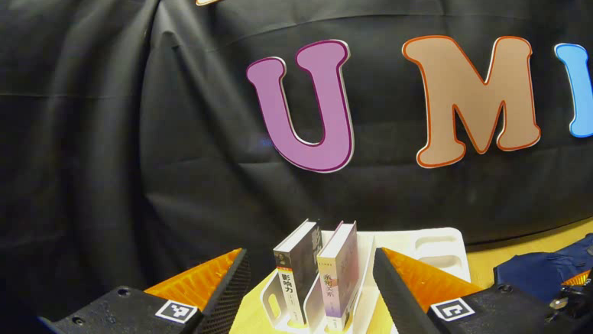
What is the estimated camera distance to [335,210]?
59.3cm

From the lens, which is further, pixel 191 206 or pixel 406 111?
pixel 191 206

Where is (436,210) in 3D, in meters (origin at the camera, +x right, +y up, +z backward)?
(0.322, -0.124, -0.491)

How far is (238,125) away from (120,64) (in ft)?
1.404

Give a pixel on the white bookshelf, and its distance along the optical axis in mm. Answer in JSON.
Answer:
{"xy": [426, 249], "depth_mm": 383}

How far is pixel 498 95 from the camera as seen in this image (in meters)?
0.354

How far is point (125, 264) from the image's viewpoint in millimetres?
489

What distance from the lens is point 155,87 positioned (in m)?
0.575

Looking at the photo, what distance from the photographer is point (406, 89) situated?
17.05 inches

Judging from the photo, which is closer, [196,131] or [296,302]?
[296,302]

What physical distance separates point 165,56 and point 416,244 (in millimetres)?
839

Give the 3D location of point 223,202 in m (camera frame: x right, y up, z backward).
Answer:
(-0.209, -0.117, -0.670)

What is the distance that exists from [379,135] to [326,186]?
0.610ft

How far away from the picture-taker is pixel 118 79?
0.506 meters

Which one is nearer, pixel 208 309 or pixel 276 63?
pixel 208 309

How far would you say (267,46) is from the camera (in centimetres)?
52.7

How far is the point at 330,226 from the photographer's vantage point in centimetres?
62.1

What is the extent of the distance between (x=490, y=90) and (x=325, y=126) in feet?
1.192
